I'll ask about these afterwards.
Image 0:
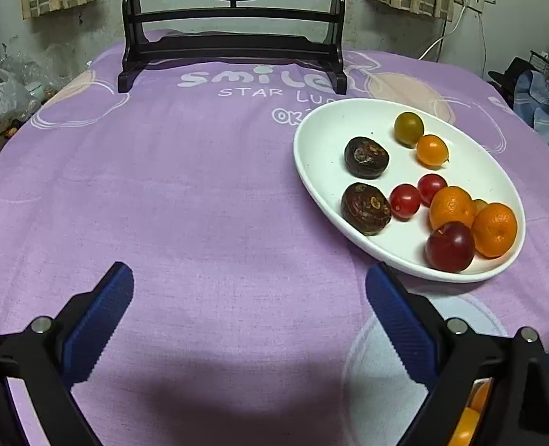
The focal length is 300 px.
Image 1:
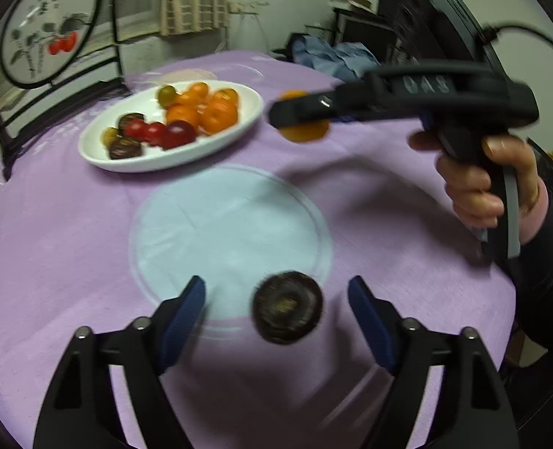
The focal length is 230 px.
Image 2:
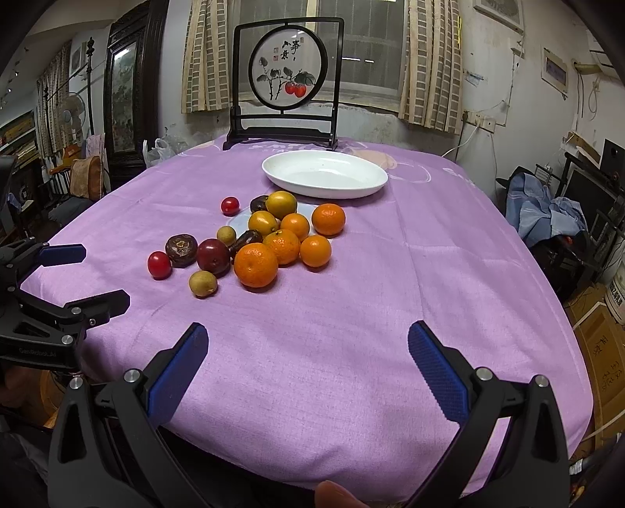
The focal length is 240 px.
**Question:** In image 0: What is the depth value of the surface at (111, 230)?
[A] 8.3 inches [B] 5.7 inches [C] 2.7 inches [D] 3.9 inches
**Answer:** A

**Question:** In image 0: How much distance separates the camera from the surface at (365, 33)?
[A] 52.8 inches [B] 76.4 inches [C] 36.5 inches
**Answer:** C

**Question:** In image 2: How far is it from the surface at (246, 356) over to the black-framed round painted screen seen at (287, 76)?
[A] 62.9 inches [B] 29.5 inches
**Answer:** B

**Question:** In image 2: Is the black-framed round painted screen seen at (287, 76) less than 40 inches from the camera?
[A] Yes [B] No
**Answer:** A

